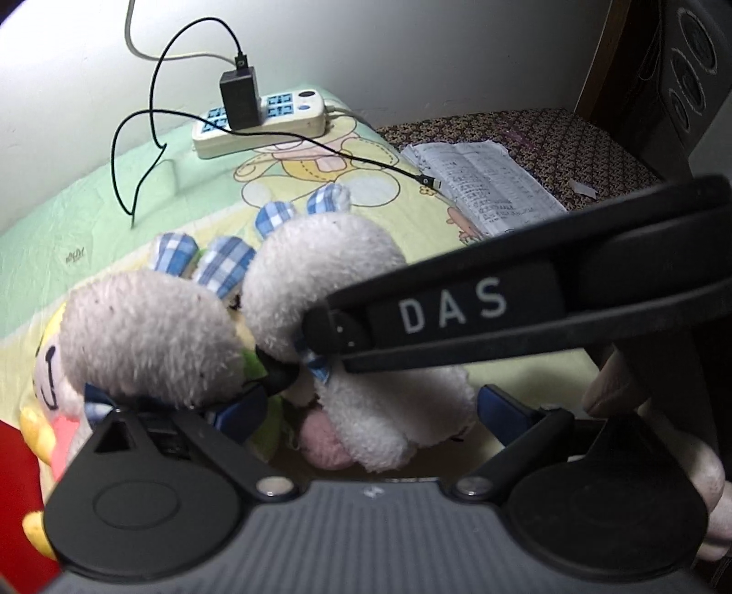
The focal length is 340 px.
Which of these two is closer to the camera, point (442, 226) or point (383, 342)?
point (383, 342)

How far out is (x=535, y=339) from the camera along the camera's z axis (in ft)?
0.14

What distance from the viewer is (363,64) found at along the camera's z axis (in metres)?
0.49

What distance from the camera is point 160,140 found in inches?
15.17

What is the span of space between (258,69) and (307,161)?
0.23 m

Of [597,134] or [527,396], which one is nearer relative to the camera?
[527,396]

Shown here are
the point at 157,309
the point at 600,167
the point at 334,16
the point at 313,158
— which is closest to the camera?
the point at 157,309

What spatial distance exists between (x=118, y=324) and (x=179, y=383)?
26 millimetres

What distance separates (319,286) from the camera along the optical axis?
0.13 m

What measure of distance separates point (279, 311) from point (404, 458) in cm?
8.6

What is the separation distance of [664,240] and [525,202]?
1.786 ft

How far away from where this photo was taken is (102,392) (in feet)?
0.26

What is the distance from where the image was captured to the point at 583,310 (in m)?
0.04

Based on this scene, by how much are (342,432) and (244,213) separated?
0.772 ft

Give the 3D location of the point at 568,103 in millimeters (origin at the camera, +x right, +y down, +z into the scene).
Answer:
(627, -659, 844)

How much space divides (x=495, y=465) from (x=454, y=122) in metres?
0.76

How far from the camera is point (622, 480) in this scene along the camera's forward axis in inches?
2.01

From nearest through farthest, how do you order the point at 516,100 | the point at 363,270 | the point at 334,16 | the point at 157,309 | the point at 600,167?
the point at 157,309 → the point at 363,270 → the point at 334,16 → the point at 600,167 → the point at 516,100

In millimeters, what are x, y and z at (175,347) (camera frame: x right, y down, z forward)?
(-60, 13, 88)

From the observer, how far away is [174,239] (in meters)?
0.16

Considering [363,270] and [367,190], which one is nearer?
[363,270]

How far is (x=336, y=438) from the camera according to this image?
0.519 ft

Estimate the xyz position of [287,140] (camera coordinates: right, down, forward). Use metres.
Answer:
(-0.107, -0.195, 0.364)
